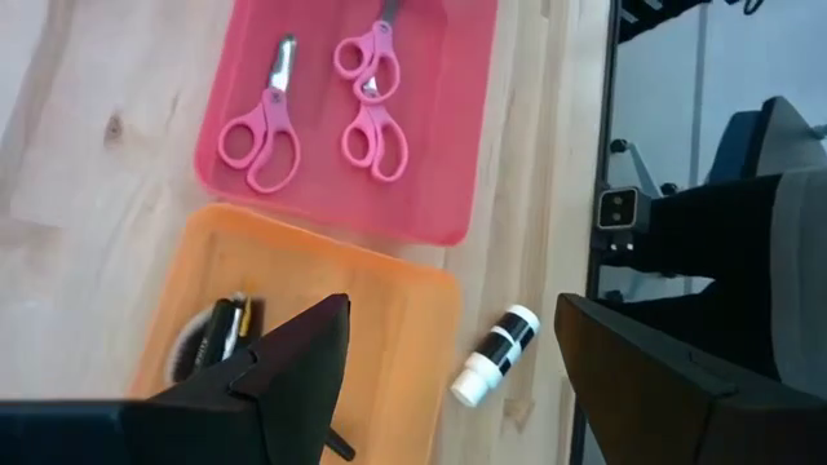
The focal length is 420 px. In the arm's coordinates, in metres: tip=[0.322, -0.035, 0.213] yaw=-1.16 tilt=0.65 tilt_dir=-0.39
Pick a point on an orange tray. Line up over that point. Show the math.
Orange tray: pixel (242, 252)
Spot straight below the gripper: (284, 287)
Gap right in the picture ≈ -0.030 m
Gap up in the picture ≈ 0.025 m
Picture right, in the arm's axes = (cos(yaw), sin(yaw)) = (cos(-1.16), sin(-1.16)) = (0.399, -0.917)
Picture up, in the arm's axes = (-sin(yaw), cos(yaw)) = (0.917, 0.399)
Move = gap right × picture right + gap up × picture up = -0.030 × (0.399, -0.917) + 0.025 × (0.917, 0.399) = (0.011, 0.037) m
New position = tip + move = (0.322, -0.035) + (0.011, 0.037) = (0.333, 0.002) m
Length of the move = √(0.011² + 0.037²) = 0.039 m
Lined up already (within 0.02 m)? 0.039 ≥ 0.02, so no
